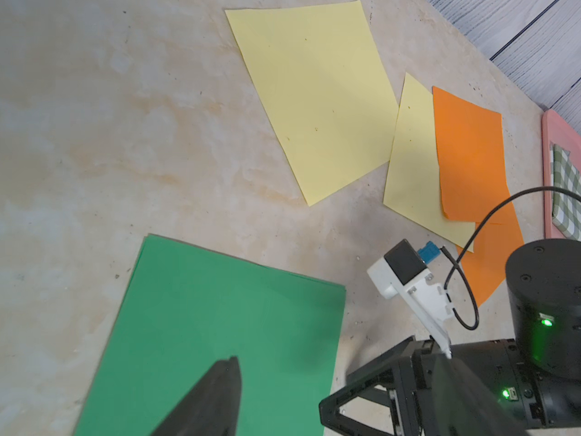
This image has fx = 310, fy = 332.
Input: Is the pale yellow paper at (311, 57) higher or lower than the gripper's aim point in the wrist camera, and by what distance?
Output: up: 2.4 in
Input: how far ahead of the gripper tips is the pale yellow paper at (311, 57) along its axis
Output: 11.9 in
Input: Euclidean distance, fingertips → the green paper at (207, 307)?
Output: 7.1 in
Input: In the left-right direction, how far is the pale yellow paper at (311, 57) from the fingers?
Output: left: 0.7 in
